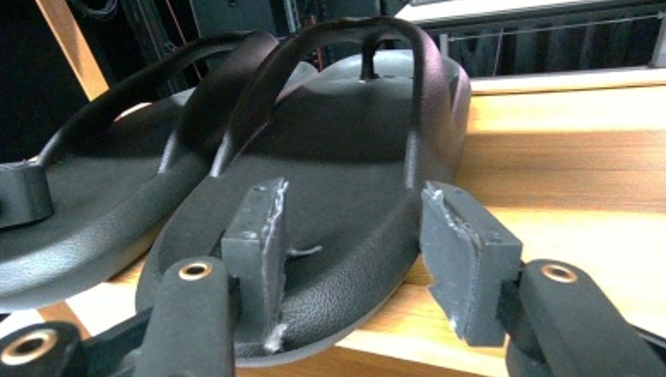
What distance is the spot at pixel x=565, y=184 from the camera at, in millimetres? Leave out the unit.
160
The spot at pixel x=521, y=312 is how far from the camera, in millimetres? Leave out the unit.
68
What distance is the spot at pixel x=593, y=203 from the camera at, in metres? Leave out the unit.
0.15
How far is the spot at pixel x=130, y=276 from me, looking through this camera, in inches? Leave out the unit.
6
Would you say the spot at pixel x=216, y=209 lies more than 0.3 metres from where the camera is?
no
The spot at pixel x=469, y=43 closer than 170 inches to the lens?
yes
